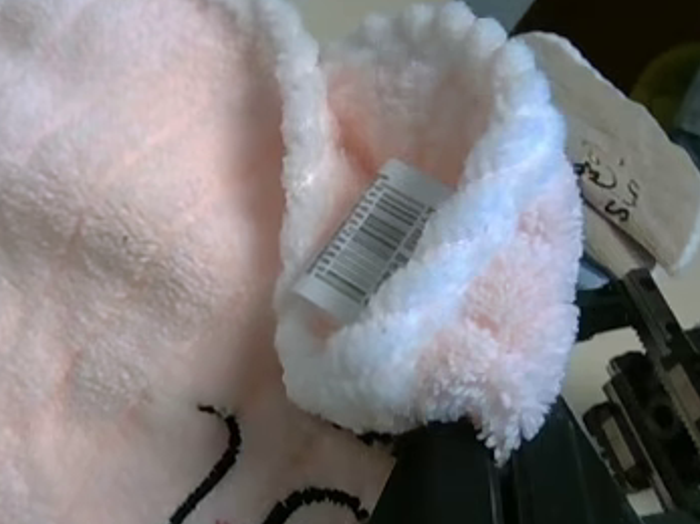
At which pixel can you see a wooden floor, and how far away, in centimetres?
I'd need a view that shows the wooden floor, and this one doesn't.
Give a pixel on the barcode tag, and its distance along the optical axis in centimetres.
370,234, 11.1 centimeters
